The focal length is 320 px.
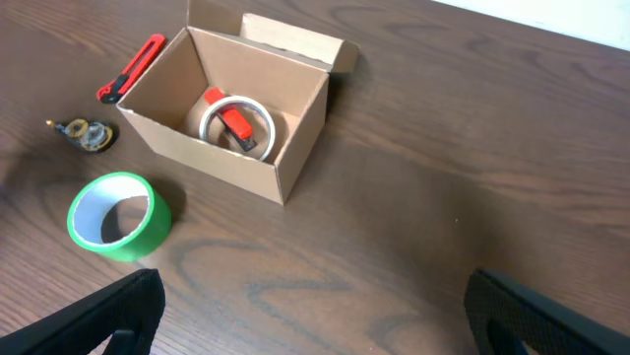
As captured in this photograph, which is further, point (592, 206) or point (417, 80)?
point (417, 80)

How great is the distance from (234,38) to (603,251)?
1.663 ft

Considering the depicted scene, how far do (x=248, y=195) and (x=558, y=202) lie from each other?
39.1 cm

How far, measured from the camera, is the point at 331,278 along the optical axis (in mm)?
355

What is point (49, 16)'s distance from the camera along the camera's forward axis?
547mm

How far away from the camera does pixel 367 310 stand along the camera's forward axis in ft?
1.12

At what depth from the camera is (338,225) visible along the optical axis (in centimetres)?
38.3

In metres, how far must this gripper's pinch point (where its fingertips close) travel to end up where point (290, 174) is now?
0.28

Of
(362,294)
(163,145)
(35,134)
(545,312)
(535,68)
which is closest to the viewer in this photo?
(545,312)

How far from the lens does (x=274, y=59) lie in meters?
0.38

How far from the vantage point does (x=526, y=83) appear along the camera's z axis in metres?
0.49

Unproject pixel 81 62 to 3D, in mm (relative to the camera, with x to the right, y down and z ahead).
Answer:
(-365, -179, 499)

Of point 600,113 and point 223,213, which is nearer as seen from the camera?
point 223,213

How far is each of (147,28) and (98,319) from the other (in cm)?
59.2

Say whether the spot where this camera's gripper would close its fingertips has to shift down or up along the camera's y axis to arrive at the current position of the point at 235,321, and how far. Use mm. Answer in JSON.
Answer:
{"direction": "down", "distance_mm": 118}

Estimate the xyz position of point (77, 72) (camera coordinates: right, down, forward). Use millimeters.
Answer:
(-364, -160, 490)

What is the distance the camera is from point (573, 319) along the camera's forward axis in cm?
6.3

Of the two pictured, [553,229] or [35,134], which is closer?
[553,229]

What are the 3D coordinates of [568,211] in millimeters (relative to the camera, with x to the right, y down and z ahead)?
(319, 44, 394)

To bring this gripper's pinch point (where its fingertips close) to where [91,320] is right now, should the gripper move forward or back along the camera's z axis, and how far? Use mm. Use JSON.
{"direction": "back", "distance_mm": 27}

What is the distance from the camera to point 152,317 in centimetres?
9.1

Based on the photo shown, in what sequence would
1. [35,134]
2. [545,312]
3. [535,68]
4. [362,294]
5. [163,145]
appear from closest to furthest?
[545,312], [362,294], [163,145], [35,134], [535,68]

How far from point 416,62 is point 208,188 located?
37.1cm

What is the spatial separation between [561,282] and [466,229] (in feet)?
0.37

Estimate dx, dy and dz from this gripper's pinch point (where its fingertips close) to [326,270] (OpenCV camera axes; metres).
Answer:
(0.016, 0.071, 0.264)

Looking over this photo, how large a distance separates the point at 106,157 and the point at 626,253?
25.71 inches

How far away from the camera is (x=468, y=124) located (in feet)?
1.49
